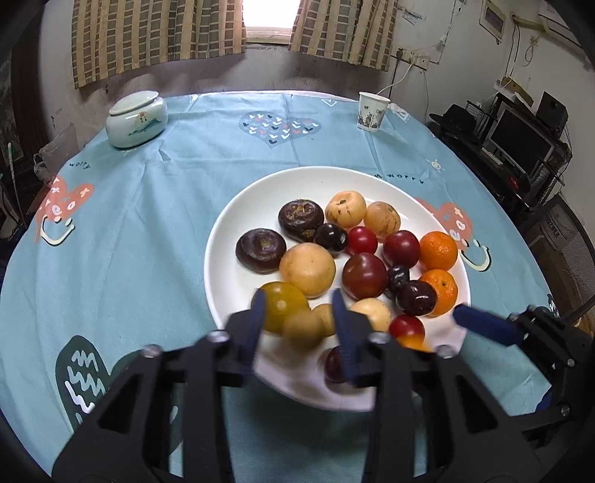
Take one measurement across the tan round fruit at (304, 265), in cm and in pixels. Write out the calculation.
True span: about 4.4 cm
Edges: (286, 252), (331, 284)
Apparent span = sqrt((331 - 286)^2 + (284 - 252)^2) = 55 px
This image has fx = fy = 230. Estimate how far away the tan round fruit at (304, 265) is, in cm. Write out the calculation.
Distance from the camera = focal length * true span / apparent span = 230 * 4.4 / 55 = 18.4 cm
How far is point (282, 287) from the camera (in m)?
0.155
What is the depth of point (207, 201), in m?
0.255
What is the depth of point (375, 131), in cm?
45.2
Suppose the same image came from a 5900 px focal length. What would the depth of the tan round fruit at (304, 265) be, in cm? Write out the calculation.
Distance from the camera = focal length * true span / apparent span = 5900 * 4.4 / 55 = 472.0 cm
